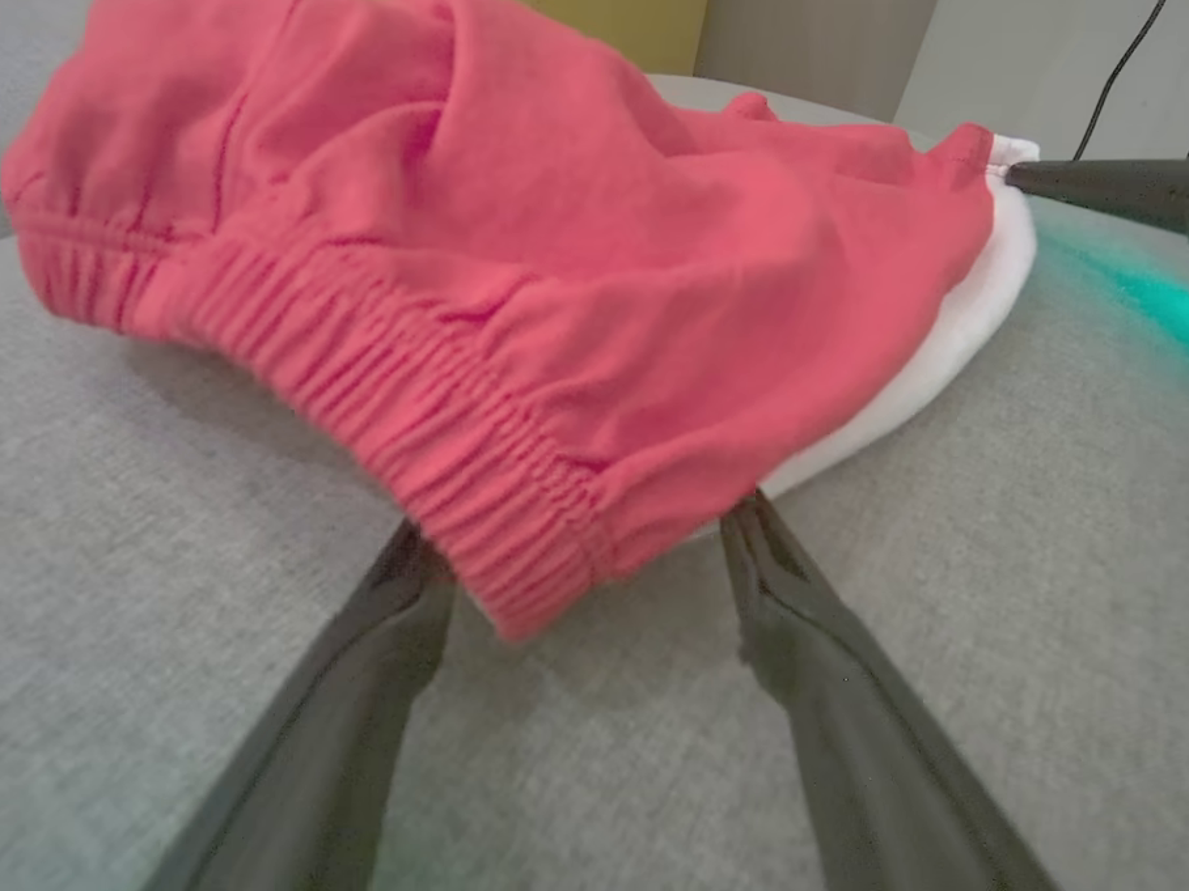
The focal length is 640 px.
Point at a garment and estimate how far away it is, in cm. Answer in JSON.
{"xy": [482, 275], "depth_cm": 9.4}
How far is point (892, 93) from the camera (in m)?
0.790
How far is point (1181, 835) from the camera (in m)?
0.101
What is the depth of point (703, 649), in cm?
10.8
